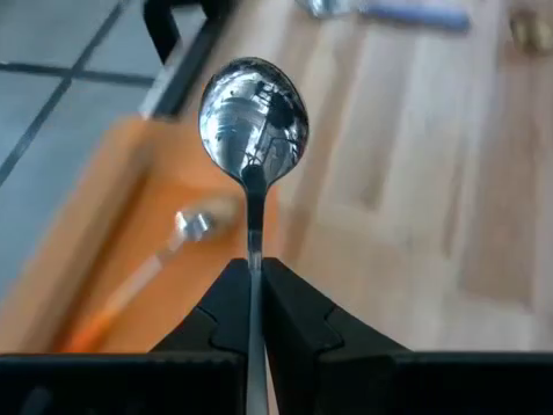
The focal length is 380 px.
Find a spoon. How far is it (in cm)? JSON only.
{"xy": [205, 219], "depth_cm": 27.0}
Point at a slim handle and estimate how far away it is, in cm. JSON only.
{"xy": [443, 17], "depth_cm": 32.3}
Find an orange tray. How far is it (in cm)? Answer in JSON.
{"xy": [152, 174], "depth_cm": 30.5}
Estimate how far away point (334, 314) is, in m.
0.07
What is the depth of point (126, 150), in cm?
28.3
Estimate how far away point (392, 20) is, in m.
0.34
